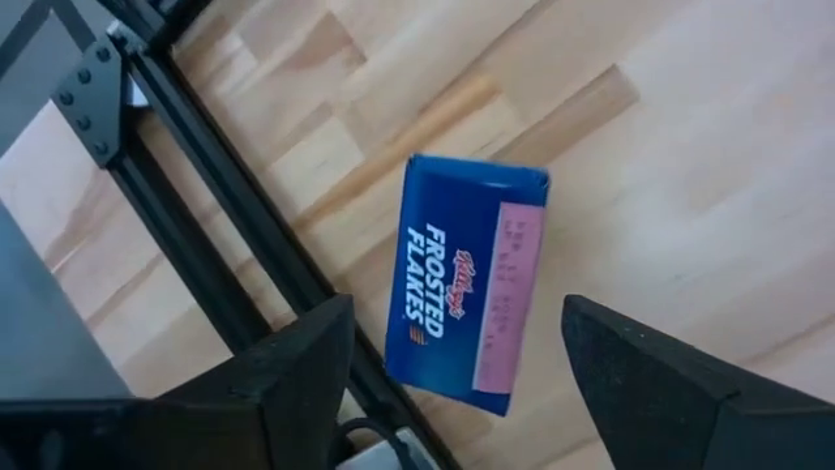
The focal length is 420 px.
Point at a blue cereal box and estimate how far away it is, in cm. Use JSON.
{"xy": [474, 201], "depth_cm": 12.2}
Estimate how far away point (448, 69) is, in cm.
24.2
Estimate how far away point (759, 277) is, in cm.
21.5
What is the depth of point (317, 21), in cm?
25.7
